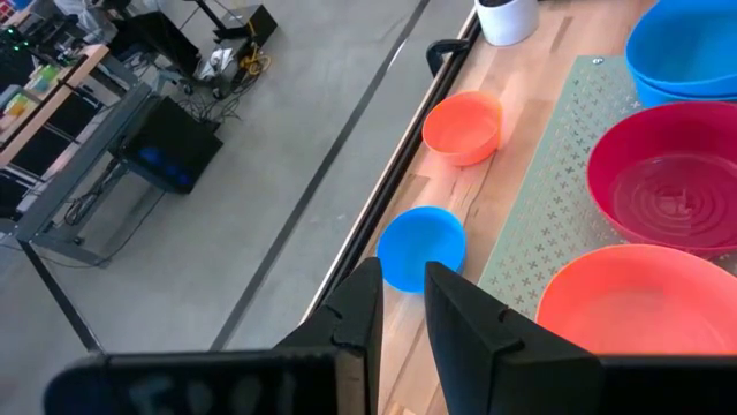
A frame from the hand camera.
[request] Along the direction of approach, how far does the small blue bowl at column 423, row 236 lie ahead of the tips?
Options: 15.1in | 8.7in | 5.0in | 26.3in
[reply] 15.1in
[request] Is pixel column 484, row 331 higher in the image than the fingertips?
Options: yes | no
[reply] no
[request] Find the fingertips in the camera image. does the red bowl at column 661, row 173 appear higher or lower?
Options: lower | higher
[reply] higher
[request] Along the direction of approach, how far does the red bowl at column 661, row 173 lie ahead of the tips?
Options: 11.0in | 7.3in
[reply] 7.3in
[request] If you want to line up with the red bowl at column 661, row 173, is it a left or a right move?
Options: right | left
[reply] right
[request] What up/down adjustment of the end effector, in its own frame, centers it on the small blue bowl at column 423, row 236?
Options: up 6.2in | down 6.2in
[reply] down 6.2in
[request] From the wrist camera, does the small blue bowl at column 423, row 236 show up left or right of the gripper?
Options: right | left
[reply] right
